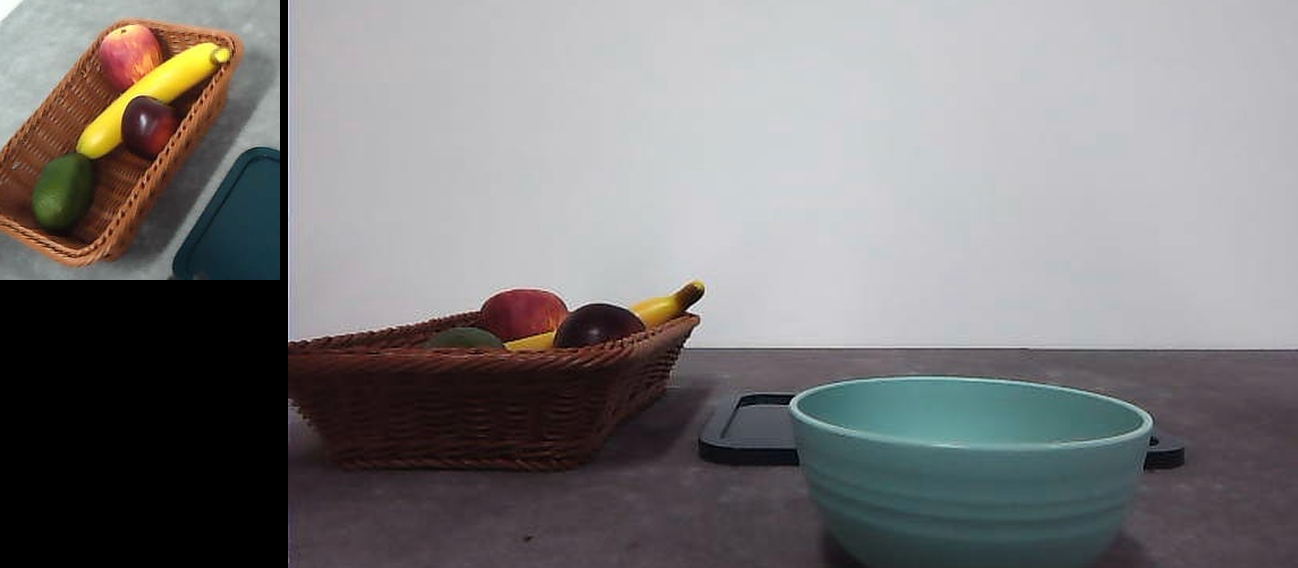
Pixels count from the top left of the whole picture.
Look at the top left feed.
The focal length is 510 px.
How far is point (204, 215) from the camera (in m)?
0.486
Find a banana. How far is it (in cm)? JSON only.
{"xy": [153, 91], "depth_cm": 53.2}
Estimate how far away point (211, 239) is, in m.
0.472
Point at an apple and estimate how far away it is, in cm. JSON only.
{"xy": [128, 53], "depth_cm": 56.4}
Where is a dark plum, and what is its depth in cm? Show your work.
Pixel: (150, 124)
Endpoints: (132, 151), (160, 102)
Apparent size = sqrt((160 - 132)**2 + (151 - 102)**2) = 56 px
Physical size ~ 5.7 cm
Depth = focal length * physical size / apparent size = 510 * 5.7 / 56 = 51.9 cm
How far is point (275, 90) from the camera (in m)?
0.560
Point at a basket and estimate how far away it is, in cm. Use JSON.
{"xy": [15, 172], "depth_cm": 55.7}
